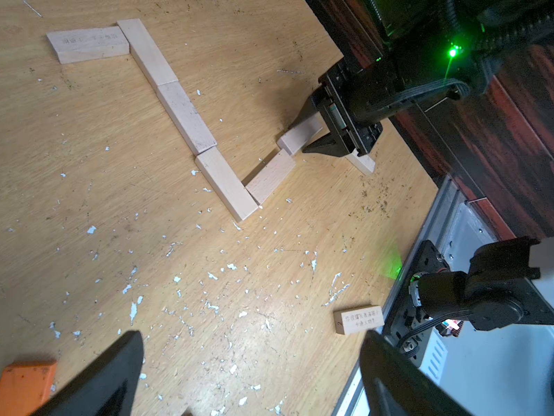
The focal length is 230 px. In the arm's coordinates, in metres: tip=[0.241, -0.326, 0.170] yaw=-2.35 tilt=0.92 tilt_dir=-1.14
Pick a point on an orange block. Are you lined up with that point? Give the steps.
Orange block: at (23, 389)
Going straight down, the gripper lands at: (178, 322)
Error right in the picture: about -0.107 m
Error up in the picture: about -0.037 m
Picture right, in the arm's axes = (cos(yaw), sin(yaw)) = (cos(-2.35), sin(-2.35)) = (-0.703, -0.711)
Picture up, in the arm's axes = (-sin(yaw), cos(yaw)) = (0.711, -0.703)
Move = error right * picture right + error up * picture up = -0.107 * (-0.703, -0.711) + (-0.037) * (0.711, -0.703) = (0.049, 0.102) m
New position = tip + move = (0.241, -0.326) + (0.049, 0.102) = (0.290, -0.224) m
Length of the move = sqrt(0.049^2 + 0.102^2) = 0.113 m
Lined up (within 0.02 m)? 0.113 >= 0.02, so no
